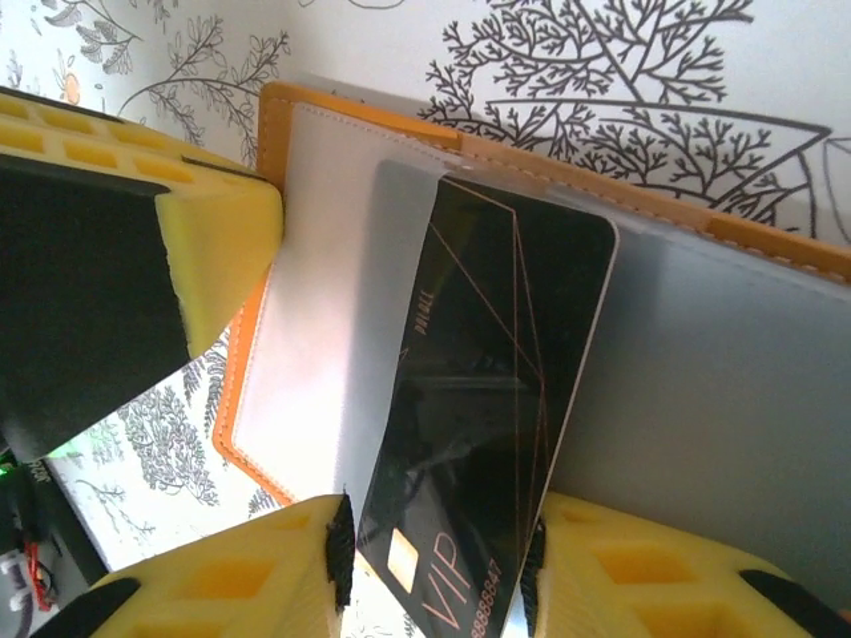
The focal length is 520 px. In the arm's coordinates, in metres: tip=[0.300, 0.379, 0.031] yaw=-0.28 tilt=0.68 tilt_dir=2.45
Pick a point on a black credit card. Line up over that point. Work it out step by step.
Black credit card: at (484, 384)
Where the gripper would land: (439, 513)
Gap right in the image ≈ 0.009 m
Gap up in the image ≈ 0.026 m
Image right, in the arm's axes = (cos(yaw), sin(yaw)) = (cos(-0.28), sin(-0.28)) = (0.961, -0.276)
Image up, in the arm's axes = (-sin(yaw), cos(yaw)) = (0.276, 0.961)
Move = gap right * image right + gap up * image up = 0.009 * (0.961, -0.276) + 0.026 * (0.276, 0.961) = (0.016, 0.023) m
Goal = tip + move = (0.300, 0.379) + (0.016, 0.023) = (0.316, 0.402) m
Distance to move = sqrt(0.016^2 + 0.023^2) = 0.028 m
Lined up before moving (within 0.02 m)? 0.028 >= 0.02, so no
